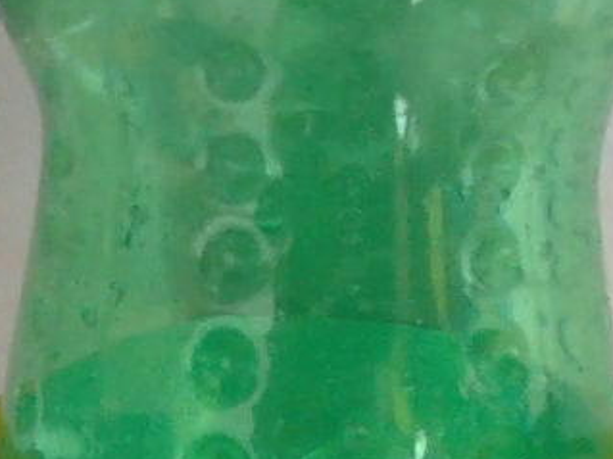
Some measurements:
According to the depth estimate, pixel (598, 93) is 0.10 meters from the camera.
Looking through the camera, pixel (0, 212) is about 0.12 meters away.
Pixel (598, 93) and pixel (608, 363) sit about 0.04 meters from each other.
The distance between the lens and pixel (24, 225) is 0.12 meters.
